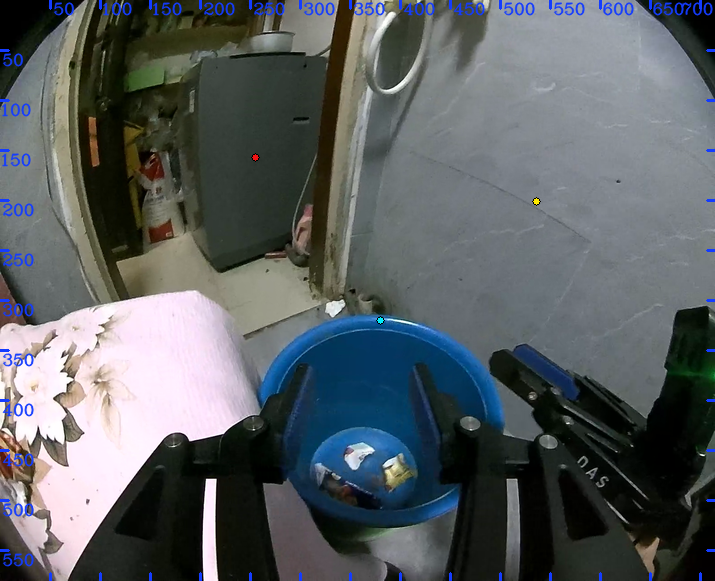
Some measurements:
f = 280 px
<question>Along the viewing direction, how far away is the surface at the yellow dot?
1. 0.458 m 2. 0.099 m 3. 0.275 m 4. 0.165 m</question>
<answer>1. 0.458 m</answer>
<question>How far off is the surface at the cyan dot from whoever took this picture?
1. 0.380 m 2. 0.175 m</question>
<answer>1. 0.380 m</answer>
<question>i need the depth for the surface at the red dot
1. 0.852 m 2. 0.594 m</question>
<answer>1. 0.852 m</answer>
